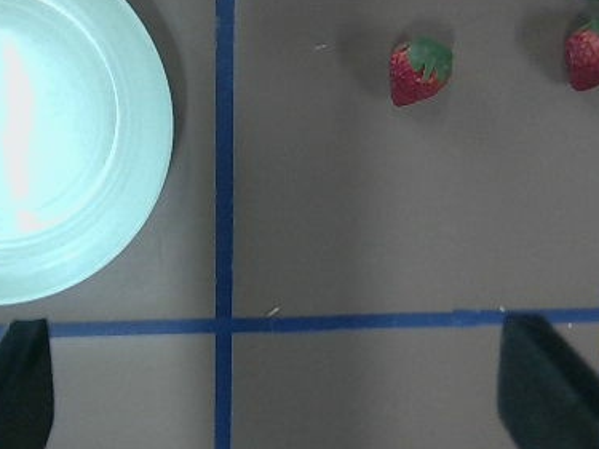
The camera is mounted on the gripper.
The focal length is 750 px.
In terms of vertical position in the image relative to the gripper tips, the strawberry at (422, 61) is further up.
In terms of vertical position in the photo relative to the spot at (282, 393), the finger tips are further up.
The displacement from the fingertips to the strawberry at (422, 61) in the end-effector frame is 0.084 meters to the right, 0.040 meters up and 0.229 meters forward.
